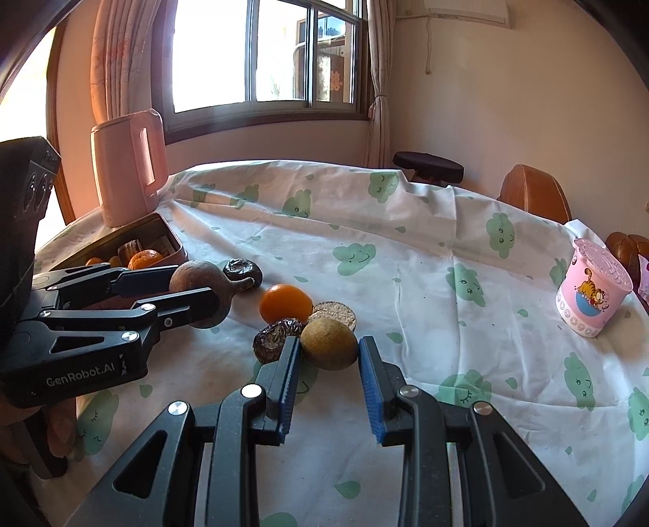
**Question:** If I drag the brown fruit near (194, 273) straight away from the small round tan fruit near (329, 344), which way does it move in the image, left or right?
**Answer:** Left.

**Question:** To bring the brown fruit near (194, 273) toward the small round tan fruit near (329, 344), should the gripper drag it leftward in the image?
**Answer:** No.

